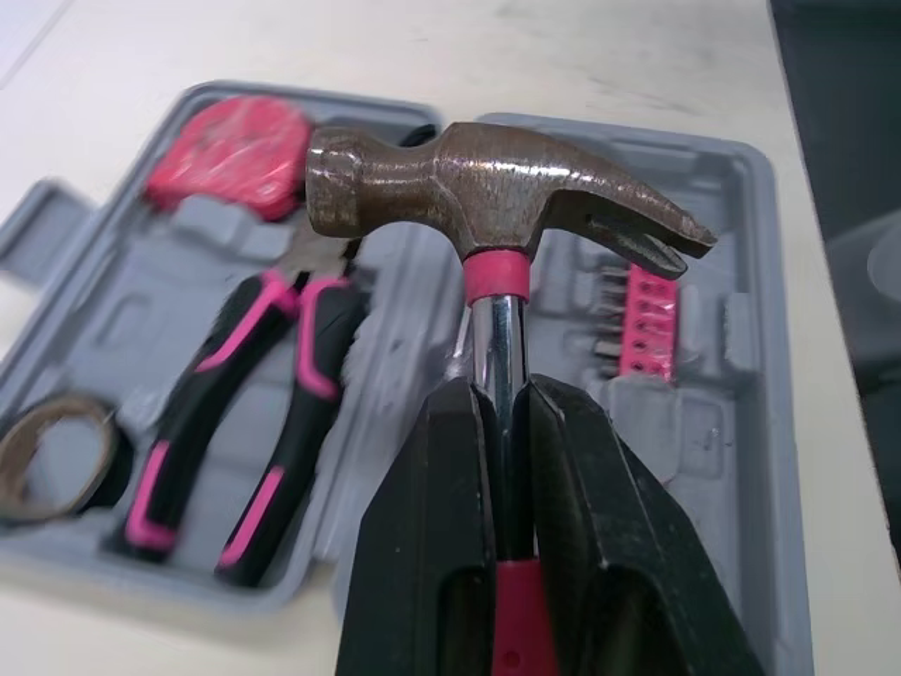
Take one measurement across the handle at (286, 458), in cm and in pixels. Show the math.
Physical span ≈ 9.5 cm
Edges: (248, 584), (341, 280)
Apparent span = √((341 − 248)² + (584 − 280)²) = 318 px
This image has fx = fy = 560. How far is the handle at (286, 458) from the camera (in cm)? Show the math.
Distance from the camera = focal length × physical span ÷ apparent span = 560 × 9.5 ÷ 318 = 16.7 cm
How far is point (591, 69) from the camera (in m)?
0.270
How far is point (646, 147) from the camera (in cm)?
21.6
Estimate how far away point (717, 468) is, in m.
0.170
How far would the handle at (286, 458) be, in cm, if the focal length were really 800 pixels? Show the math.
Distance from the camera = focal length × physical span ÷ apparent span = 800 × 9.5 ÷ 318 = 23.9 cm
